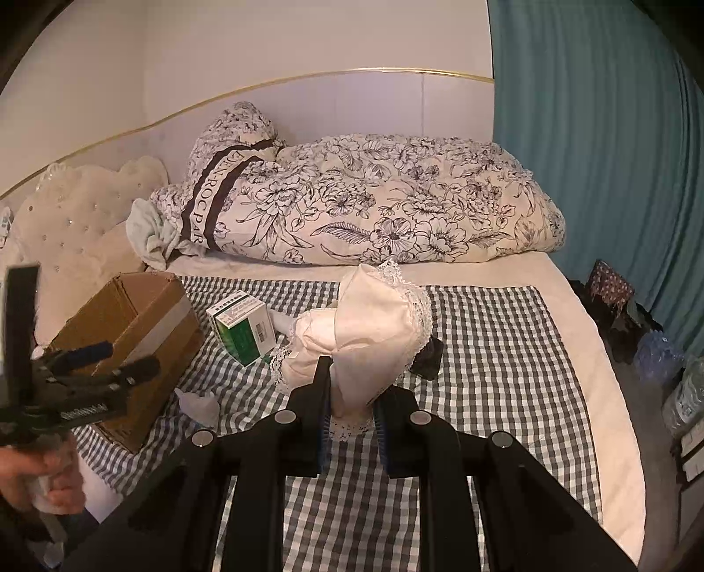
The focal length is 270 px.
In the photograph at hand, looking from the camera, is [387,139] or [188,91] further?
[188,91]

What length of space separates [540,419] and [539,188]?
0.724 meters

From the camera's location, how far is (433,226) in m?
0.592

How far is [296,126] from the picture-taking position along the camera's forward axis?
1140 mm

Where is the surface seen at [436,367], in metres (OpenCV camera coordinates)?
(0.124, 0.106, 0.375)

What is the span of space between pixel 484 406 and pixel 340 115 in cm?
127.3

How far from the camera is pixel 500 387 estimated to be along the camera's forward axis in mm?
343

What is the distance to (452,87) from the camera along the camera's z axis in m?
0.884

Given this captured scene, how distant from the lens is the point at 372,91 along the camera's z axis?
980 millimetres

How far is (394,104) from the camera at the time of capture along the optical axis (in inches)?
39.25

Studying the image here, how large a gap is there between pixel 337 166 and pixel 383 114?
616 mm

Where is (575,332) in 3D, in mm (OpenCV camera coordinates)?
(433, 72, 392)

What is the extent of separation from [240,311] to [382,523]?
35.0 centimetres

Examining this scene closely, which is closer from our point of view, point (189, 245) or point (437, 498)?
point (437, 498)

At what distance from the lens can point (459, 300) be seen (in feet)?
1.631

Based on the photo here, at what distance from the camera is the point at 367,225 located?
0.603m

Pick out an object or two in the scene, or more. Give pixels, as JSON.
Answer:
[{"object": "lace-trimmed cloth pouch", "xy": [373, 335]}]
